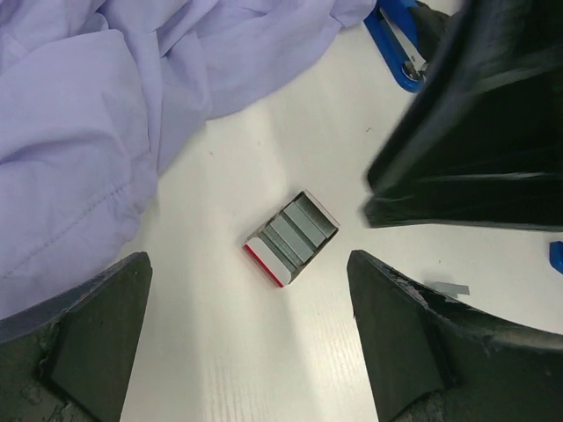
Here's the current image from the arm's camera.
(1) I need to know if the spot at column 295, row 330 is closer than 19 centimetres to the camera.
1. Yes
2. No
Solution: 2
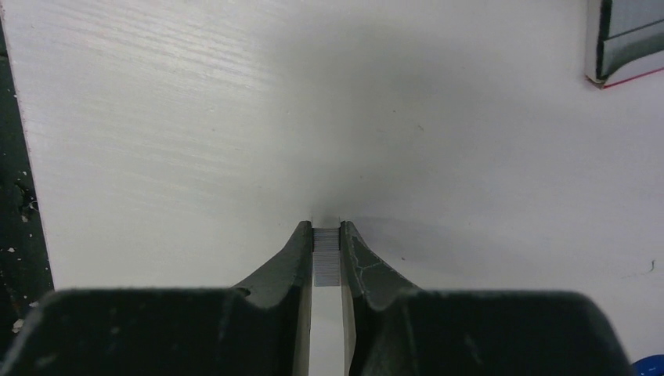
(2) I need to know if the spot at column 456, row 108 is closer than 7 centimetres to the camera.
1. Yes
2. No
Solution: 2
